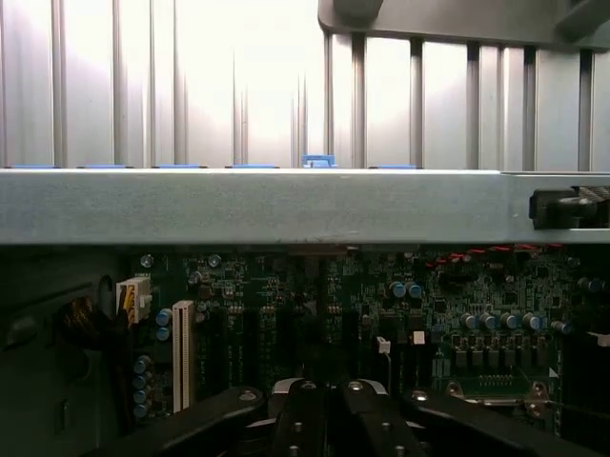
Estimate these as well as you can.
<question>Which is closest to the camera between the motherboard at (315, 295) and the spot at pixel (252, 184)?
Options: the spot at pixel (252, 184) | the motherboard at (315, 295)</question>
<answer>the spot at pixel (252, 184)</answer>
<question>Give me the depth of the spot at pixel (306, 266).
Options: 14.1 cm | 23.3 cm</question>
<answer>23.3 cm</answer>
<question>What's the depth of the spot at pixel (565, 310) in this frame?
Options: 23.9 cm | 74.1 cm | 42.1 cm | 13.6 cm</question>
<answer>23.9 cm</answer>
<question>From this vantage point, how far off is the spot at pixel (111, 329)?
Options: 17.4 cm | 32.7 cm | 61.3 cm | 9.3 cm</question>
<answer>17.4 cm</answer>
<question>Looking from the camera, how much further away is the spot at pixel (413, 314) than the spot at pixel (240, 208)?
Options: 15.3 cm | 22.0 cm</question>
<answer>15.3 cm</answer>
<question>Say whether the spot at pixel (586, 260) is located less than 58 cm from the camera that shot this.
Options: Yes | No</question>
<answer>Yes</answer>
<question>need distance the motherboard at (315, 295) to the spot at pixel (111, 329)
Options: 34.6 cm | 60.1 cm | 19.9 cm | 11.4 cm</question>
<answer>11.4 cm</answer>
<question>Tell me how far it is between the spot at pixel (586, 260) and the spot at pixel (306, 266).
Options: 18.1 cm | 10.4 cm</question>
<answer>18.1 cm</answer>
